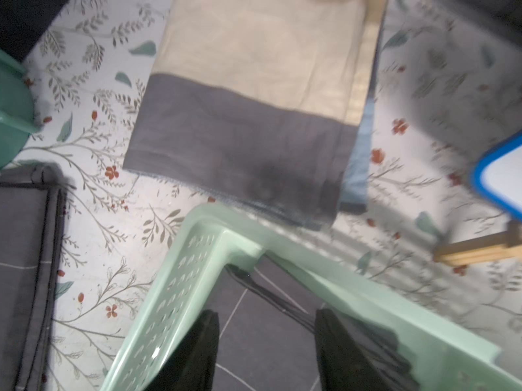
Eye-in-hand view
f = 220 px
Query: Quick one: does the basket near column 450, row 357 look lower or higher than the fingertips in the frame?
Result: Lower.
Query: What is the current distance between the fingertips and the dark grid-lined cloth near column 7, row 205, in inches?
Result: About 10.4 in.
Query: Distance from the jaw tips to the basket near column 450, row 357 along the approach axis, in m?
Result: About 0.053 m.
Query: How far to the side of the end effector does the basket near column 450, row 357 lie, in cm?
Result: Right by 17.0 cm.
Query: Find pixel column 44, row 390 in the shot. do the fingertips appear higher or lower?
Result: Higher.
